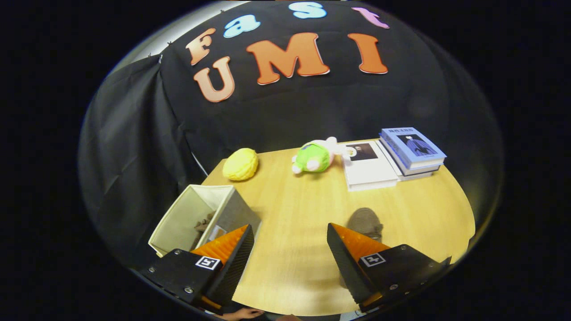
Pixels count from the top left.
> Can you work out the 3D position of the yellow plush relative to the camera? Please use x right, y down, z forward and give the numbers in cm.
(-19.5, -1.1, 56.0)
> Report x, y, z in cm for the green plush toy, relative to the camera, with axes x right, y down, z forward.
(7.3, -3.0, 44.6)
